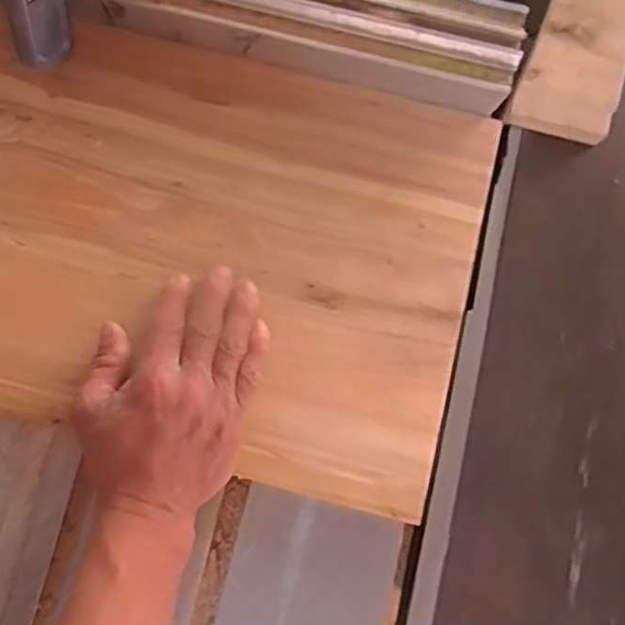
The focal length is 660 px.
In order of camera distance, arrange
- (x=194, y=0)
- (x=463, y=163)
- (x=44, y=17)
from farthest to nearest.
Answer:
(x=463, y=163) > (x=194, y=0) > (x=44, y=17)

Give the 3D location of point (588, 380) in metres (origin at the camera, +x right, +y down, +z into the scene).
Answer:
(0.195, 0.049, 0.511)

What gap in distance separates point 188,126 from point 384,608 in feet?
1.208

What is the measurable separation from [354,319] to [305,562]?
17.3cm

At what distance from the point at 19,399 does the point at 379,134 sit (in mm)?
322

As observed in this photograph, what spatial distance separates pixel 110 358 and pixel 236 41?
24.5 centimetres

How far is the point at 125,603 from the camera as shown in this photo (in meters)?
0.367

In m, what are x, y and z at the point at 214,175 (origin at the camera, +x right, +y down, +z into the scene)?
(-0.074, -0.101, 0.479)

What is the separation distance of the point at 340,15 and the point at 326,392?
26.3 cm

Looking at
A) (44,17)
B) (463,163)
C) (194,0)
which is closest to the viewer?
(44,17)

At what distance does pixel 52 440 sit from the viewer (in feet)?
1.500

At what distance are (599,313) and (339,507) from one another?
9.41 inches

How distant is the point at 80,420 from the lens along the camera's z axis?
0.398 metres

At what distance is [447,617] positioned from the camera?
0.477 metres

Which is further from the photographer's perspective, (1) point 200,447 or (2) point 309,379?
(2) point 309,379

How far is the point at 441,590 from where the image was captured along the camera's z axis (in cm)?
47.7

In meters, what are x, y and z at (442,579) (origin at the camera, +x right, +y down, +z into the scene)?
(0.086, 0.184, 0.478)

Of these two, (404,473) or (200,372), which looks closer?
(200,372)

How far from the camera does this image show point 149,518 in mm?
401

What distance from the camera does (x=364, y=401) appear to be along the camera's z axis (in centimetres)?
46.7

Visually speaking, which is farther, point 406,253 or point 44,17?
point 406,253

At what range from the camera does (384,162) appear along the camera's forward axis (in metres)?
0.495

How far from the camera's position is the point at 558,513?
496mm
